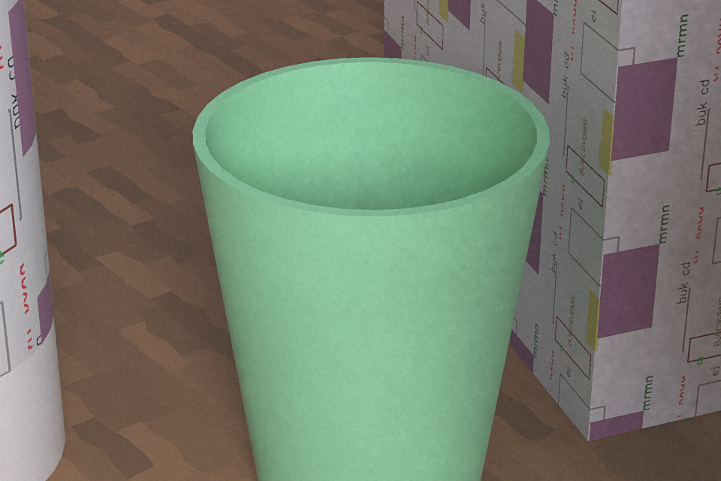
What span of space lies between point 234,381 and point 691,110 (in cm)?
15.5

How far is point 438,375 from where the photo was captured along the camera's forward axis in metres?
0.432

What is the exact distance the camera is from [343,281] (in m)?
0.411

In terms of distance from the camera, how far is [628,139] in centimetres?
45.3

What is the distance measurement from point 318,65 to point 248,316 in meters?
0.074

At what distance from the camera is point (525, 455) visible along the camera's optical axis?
1.613 feet

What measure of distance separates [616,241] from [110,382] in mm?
153

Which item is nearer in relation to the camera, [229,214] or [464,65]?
[229,214]

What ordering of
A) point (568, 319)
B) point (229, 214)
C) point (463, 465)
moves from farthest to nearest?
point (568, 319)
point (463, 465)
point (229, 214)

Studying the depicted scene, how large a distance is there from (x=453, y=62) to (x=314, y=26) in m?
0.213

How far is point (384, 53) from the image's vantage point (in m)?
0.597

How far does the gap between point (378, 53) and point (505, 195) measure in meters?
0.319

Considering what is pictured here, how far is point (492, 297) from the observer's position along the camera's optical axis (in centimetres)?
42.9

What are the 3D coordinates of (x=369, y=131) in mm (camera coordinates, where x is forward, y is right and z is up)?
(478, 2, 29)

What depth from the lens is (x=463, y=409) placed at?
0.445 metres

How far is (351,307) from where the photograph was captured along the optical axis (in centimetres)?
41.5

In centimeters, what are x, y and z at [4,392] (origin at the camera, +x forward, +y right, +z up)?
(45.6, -8.9, -3.8)

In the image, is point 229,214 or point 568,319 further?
point 568,319

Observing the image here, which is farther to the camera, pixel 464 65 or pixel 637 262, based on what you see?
pixel 464 65

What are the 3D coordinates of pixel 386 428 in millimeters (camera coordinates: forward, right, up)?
(438, 6, -45)

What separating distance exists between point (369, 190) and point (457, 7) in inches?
3.00

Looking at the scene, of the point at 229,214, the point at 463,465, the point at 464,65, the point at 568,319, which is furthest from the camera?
the point at 464,65

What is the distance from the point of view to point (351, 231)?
0.402 m
